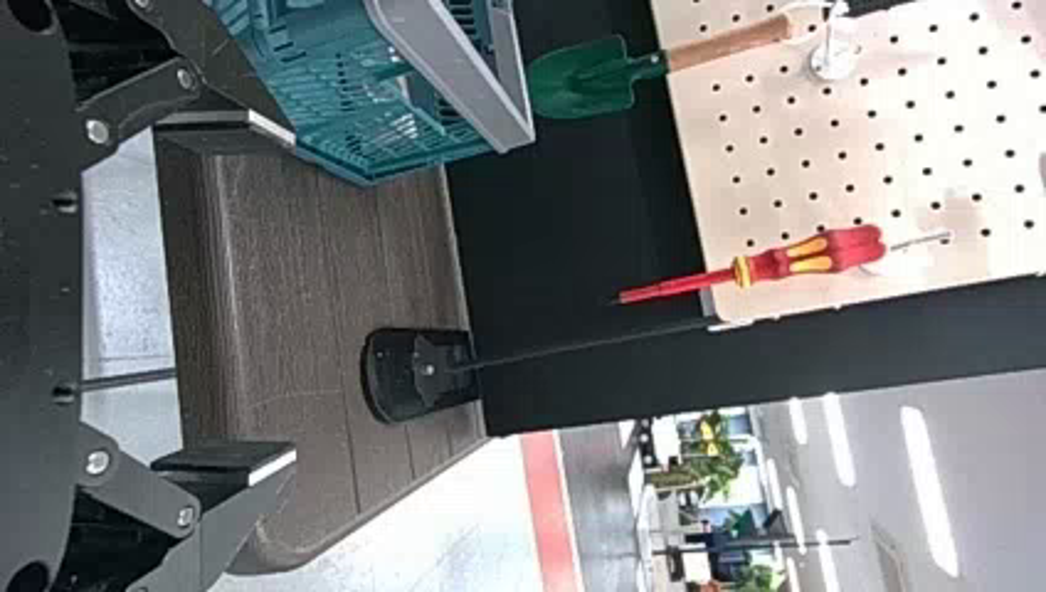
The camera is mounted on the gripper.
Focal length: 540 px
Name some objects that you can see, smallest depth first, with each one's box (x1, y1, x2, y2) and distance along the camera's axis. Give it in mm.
1. red yellow screwdriver: [617, 224, 888, 303]; 364 mm
2. green garden trowel: [528, 15, 794, 118]; 432 mm
3. white pegboard: [654, 0, 1046, 321]; 437 mm
4. black stand base: [360, 328, 479, 424]; 458 mm

